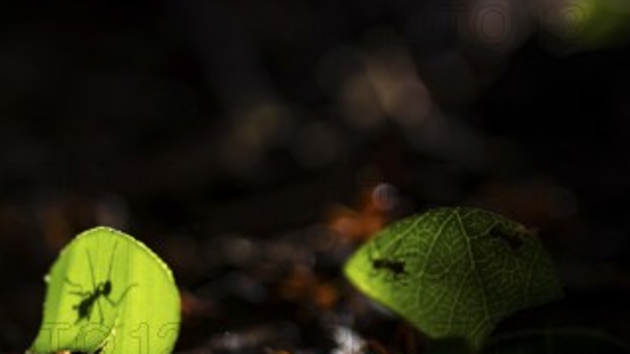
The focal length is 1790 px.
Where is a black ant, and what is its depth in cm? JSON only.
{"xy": [96, 291], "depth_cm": 14.6}
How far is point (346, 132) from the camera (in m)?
0.233
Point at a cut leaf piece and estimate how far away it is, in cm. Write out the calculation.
Location: (456, 271)
Endpoints: (344, 267), (557, 277)
Apparent span = sqrt((557 - 344)^2 + (277 - 267)^2) = 213 px
Actual span ≈ 1.7 cm
Depth = focal length * actual span / apparent span = 1790 * 1.7 / 213 = 14.3 cm
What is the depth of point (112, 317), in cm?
14.6
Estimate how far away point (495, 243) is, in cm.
14.3
